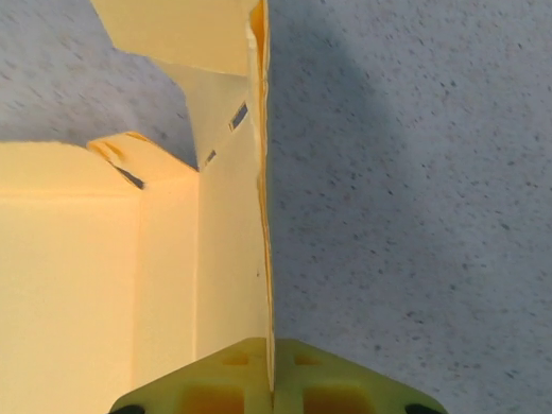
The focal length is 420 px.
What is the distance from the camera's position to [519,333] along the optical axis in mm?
294

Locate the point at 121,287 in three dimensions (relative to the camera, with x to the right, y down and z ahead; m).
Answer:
(-0.085, 0.044, 0.225)

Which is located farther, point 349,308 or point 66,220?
point 349,308

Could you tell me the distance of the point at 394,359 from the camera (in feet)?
0.886

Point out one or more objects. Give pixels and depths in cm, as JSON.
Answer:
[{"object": "paper box", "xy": [53, 286], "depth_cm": 21.7}]

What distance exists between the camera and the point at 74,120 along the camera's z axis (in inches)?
9.38

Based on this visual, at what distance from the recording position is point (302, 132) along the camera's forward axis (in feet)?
0.887

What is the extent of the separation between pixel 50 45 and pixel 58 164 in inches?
3.20

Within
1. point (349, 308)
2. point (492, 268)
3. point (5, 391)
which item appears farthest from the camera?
point (492, 268)

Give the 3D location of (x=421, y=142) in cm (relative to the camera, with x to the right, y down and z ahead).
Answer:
(10.1, -4.5, 29.0)

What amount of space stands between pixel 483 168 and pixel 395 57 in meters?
0.101

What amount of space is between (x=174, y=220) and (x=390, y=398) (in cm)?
18.5

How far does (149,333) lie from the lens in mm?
225

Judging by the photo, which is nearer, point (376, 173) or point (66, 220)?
point (66, 220)

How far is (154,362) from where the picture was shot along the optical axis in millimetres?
223

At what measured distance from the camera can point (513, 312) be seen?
0.965ft

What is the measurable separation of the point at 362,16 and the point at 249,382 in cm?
28.0

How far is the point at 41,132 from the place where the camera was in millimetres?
233
